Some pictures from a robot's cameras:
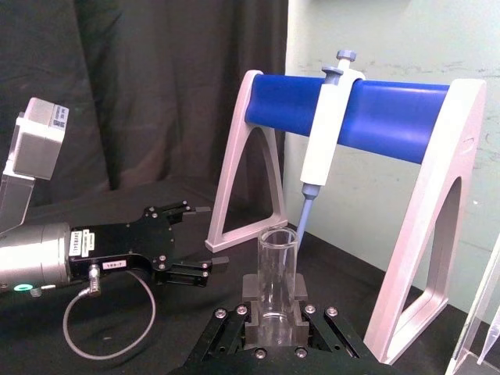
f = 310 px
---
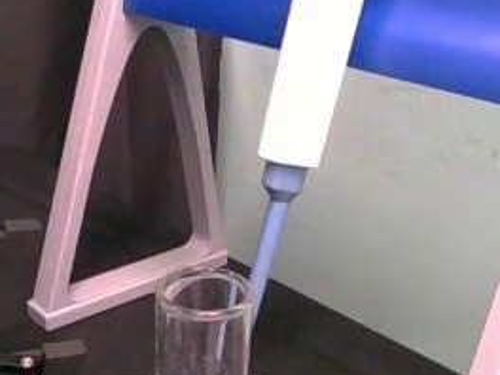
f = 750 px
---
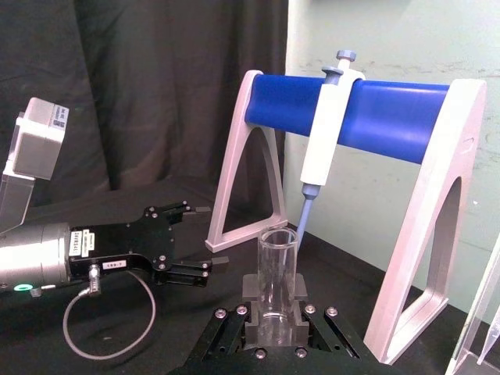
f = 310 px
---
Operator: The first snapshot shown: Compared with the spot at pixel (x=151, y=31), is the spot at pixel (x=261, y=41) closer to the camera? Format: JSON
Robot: {"result": false}
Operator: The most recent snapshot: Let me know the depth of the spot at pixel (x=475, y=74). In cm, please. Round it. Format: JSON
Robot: {"result_cm": 55}
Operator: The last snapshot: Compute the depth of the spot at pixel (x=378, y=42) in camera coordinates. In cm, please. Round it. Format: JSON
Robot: {"result_cm": 67}
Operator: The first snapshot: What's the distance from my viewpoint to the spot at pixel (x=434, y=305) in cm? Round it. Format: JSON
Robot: {"result_cm": 38}
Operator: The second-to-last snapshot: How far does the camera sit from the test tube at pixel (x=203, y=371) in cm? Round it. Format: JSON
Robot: {"result_cm": 14}
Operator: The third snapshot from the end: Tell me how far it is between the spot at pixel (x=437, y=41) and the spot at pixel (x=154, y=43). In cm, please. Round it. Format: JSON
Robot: {"result_cm": 57}
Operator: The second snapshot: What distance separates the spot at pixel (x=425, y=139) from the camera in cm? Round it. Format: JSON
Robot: {"result_cm": 81}
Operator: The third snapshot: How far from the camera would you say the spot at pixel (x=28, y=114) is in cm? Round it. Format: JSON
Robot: {"result_cm": 19}
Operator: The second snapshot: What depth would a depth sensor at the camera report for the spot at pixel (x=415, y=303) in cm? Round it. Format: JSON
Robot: {"result_cm": 88}
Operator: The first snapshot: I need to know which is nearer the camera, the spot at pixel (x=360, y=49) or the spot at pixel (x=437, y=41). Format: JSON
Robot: {"result": "spot at pixel (x=437, y=41)"}
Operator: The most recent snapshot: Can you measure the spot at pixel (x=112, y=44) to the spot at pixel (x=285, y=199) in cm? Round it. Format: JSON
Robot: {"result_cm": 66}
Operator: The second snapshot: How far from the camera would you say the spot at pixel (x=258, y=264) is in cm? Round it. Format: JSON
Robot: {"result_cm": 36}
